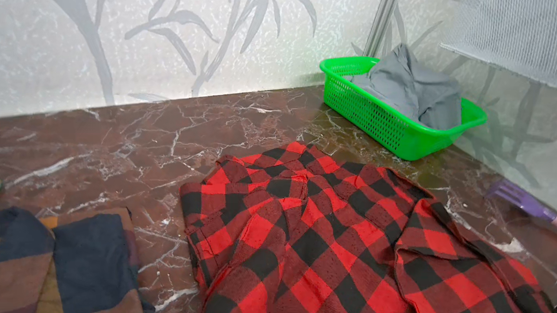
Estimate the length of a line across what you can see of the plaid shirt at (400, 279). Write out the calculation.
Actual size ≈ 47.6 cm
Opposite edges: (196, 279), (534, 279)
Size in the image = 534 − 196 = 338 px
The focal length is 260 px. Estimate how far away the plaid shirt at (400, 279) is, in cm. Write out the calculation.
Distance = focal length × actual size / size in the image = 260 × 47.6 / 338 = 36.6 cm
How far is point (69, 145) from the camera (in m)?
0.487
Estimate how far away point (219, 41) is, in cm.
67.4
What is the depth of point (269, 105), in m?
0.709
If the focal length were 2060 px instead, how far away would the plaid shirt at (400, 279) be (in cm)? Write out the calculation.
Distance = focal length × actual size / size in the image = 2060 × 47.6 / 338 = 290.1 cm
